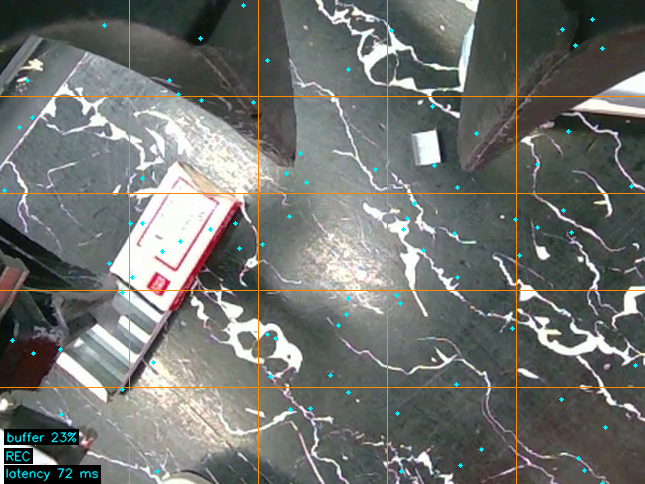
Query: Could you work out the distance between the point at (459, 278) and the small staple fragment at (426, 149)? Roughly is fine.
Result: 7 centimetres.
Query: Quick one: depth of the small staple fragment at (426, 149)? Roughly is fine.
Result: 29 centimetres.
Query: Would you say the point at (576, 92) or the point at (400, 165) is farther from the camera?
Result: The point at (400, 165).
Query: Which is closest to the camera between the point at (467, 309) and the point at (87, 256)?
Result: The point at (467, 309).
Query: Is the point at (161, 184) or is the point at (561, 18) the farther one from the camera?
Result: The point at (161, 184).
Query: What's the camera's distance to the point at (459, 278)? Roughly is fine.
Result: 29 centimetres.
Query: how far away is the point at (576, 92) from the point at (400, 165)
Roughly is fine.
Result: 20 centimetres.
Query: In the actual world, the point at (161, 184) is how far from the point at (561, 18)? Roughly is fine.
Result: 26 centimetres.
